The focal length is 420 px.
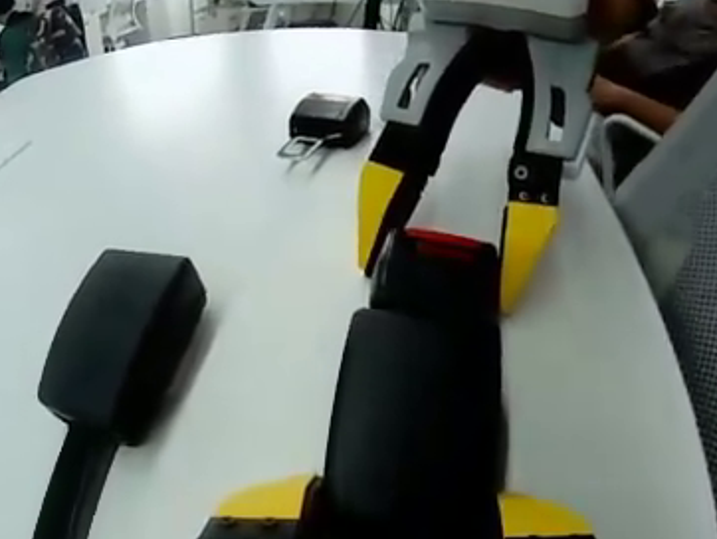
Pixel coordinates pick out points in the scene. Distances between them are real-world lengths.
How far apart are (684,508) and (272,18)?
84.75 inches

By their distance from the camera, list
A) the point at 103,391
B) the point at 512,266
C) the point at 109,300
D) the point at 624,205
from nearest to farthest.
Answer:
the point at 103,391, the point at 109,300, the point at 512,266, the point at 624,205

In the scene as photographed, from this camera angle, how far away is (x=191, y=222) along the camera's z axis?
0.222 meters

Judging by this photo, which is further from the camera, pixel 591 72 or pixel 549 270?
pixel 549 270

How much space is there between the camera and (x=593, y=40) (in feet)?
0.484

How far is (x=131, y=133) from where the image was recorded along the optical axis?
1.068ft

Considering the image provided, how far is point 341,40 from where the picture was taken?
22.13 inches

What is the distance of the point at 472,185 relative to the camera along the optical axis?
9.92 inches

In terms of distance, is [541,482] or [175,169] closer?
[541,482]

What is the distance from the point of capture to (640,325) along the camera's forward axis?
0.550 feet

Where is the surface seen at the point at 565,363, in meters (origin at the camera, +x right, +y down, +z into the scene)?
(0.085, 0.039, 0.155)

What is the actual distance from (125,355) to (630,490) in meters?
0.185

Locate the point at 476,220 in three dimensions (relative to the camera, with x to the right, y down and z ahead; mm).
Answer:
(65, -27, 223)

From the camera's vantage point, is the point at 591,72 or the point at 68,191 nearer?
the point at 591,72

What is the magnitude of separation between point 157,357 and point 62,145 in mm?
333

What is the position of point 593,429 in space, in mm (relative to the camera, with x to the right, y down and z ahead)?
(88, 60, 132)

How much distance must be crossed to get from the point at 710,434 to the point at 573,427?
102 mm

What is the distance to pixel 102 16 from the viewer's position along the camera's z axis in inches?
110.77

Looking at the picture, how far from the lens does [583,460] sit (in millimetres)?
123

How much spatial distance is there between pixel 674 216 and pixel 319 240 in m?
0.227

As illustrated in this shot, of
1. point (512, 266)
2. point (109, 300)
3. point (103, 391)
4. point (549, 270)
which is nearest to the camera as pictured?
point (103, 391)

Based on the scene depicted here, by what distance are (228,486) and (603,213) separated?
0.257 metres

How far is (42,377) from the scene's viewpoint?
0.121 metres
